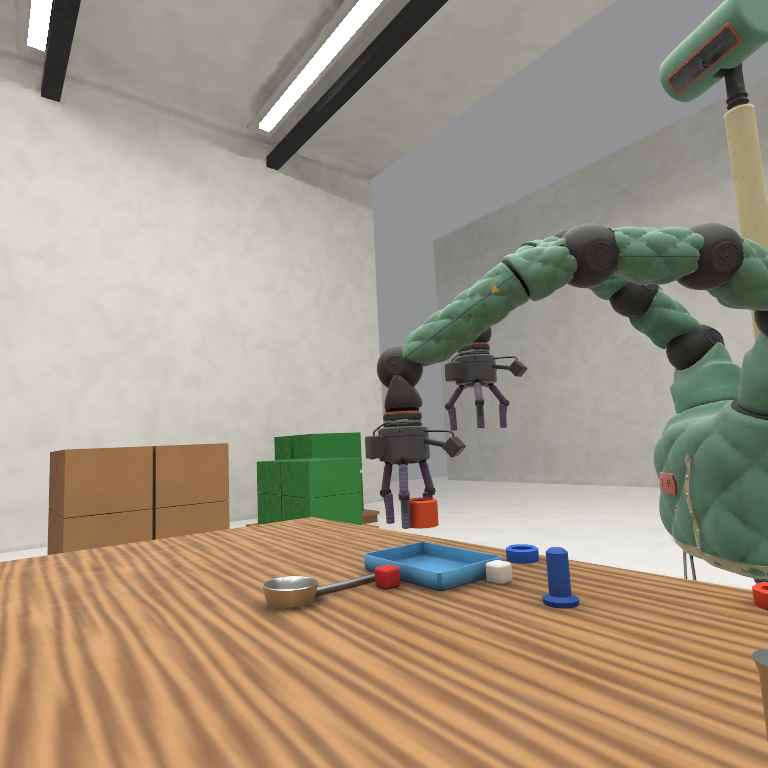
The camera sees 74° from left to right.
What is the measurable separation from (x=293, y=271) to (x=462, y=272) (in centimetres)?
560.9

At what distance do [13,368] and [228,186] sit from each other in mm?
3870

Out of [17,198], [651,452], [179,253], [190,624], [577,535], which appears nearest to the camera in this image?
[190,624]

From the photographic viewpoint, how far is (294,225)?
27.462ft

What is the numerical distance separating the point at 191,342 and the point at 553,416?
7.097m

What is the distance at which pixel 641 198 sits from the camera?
30.133 feet

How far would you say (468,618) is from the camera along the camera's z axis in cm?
57.9

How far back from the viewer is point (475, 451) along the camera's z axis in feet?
39.706

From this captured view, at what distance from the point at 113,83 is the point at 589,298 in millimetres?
8493

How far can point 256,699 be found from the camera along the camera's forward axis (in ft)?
1.362

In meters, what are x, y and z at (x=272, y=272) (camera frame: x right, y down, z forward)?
(-1.744, -1.744, 8.020)

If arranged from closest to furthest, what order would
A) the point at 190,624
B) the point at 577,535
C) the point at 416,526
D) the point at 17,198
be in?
the point at 190,624
the point at 416,526
the point at 577,535
the point at 17,198

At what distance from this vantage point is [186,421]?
6947 millimetres

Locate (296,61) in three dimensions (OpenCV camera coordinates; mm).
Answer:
(-1112, -4098, 6514)

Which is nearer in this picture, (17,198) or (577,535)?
(577,535)

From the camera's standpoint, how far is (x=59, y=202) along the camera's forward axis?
249.36 inches

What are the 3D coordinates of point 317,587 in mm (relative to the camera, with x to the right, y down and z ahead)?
(-90, 276, 696)

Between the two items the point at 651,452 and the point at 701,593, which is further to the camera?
the point at 651,452

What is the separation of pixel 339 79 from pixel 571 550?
239.88 inches

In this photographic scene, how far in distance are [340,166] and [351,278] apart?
199.3 cm

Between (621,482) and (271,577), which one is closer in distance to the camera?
(271,577)

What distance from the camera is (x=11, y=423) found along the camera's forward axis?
18.944 ft

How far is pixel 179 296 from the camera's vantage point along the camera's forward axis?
709.3 centimetres
